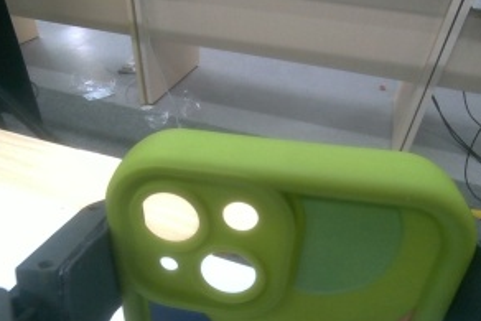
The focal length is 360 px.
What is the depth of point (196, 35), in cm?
149.9
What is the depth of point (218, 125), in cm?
164.9
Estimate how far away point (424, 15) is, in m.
1.198
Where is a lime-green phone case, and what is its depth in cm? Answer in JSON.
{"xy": [294, 244], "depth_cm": 7.6}
